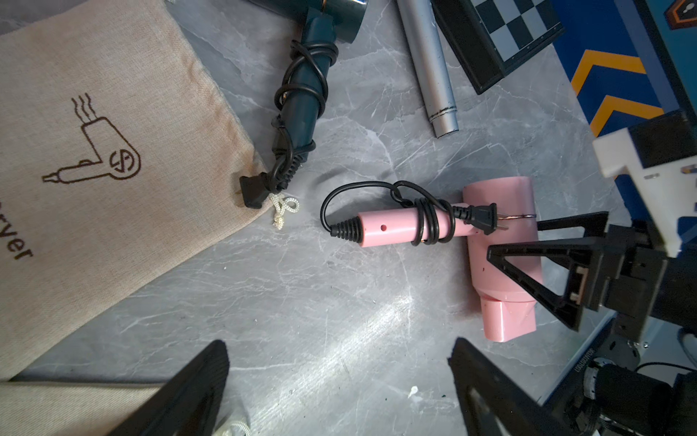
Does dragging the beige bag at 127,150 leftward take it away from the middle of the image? yes
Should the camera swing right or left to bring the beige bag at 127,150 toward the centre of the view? left
